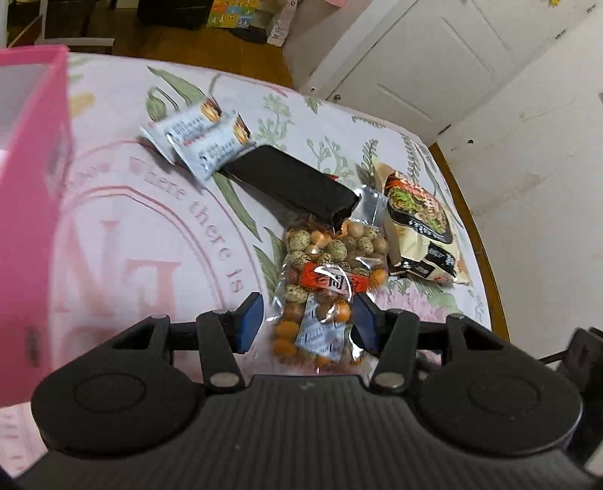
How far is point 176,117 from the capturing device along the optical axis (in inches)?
8.68

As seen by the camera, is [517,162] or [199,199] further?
[517,162]

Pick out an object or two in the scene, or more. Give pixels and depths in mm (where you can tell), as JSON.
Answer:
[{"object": "long black packet", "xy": [290, 183], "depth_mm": 249}, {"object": "flowered cloth", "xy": [158, 241], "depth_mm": 194}, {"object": "pink box", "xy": [34, 189]}]

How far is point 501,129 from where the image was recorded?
4.092 feet

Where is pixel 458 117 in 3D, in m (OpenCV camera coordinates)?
(0.948, -0.720, 1.448)

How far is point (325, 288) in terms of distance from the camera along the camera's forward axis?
22.0 cm

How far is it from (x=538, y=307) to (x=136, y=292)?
1.628 meters

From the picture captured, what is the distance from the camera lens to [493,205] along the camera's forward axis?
131.9cm

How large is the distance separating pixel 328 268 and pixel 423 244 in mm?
119

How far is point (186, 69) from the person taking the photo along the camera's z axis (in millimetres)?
305

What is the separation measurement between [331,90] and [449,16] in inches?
27.03

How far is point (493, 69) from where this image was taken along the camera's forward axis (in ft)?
3.547

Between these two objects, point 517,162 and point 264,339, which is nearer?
point 264,339

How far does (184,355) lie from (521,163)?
1.666 meters

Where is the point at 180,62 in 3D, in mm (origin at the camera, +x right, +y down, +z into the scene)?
(-506, -696, 912)

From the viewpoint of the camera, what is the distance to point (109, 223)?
0.178 m

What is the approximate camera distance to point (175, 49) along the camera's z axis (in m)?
0.929

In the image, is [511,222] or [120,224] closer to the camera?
[120,224]
